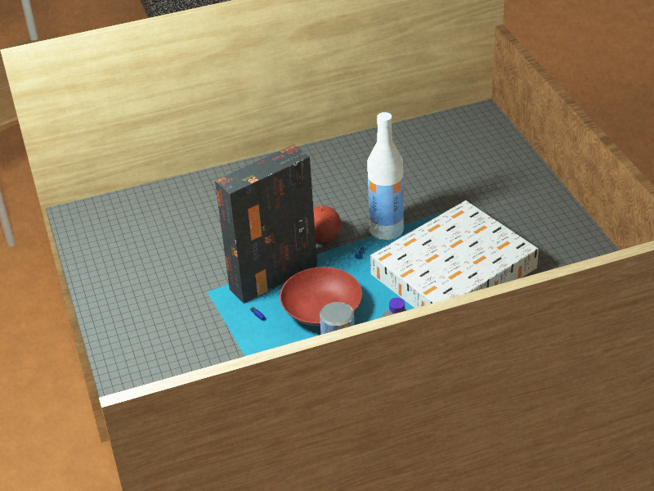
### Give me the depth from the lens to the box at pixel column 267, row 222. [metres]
approximately 2.44 m

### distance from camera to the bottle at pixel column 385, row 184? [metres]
approximately 2.56 m

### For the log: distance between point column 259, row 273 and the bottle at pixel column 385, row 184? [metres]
approximately 0.33 m

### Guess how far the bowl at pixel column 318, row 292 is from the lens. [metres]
approximately 2.54 m

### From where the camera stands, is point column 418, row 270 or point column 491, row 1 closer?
point column 418, row 270

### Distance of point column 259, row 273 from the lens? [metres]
approximately 2.51 m

